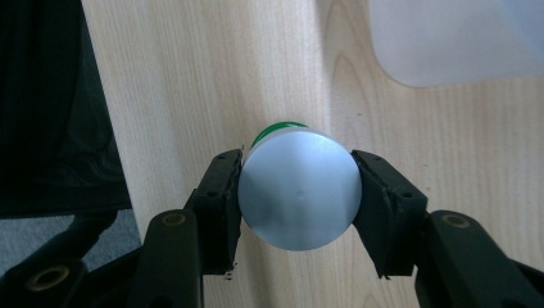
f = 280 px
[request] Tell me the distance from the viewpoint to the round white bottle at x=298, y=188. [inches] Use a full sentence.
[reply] The round white bottle at x=298, y=188 appears at a camera distance of 3.3 in.
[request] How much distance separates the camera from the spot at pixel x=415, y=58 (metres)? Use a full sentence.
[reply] In this image, the depth of the spot at pixel x=415, y=58 is roughly 0.154 m.
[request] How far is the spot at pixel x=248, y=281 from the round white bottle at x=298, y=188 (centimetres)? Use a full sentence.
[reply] The real-world distance between the spot at pixel x=248, y=281 and the round white bottle at x=298, y=188 is approximately 11.5 cm.
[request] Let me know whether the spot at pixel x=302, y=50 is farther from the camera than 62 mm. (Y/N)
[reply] Y
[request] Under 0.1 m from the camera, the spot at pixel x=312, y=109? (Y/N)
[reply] N
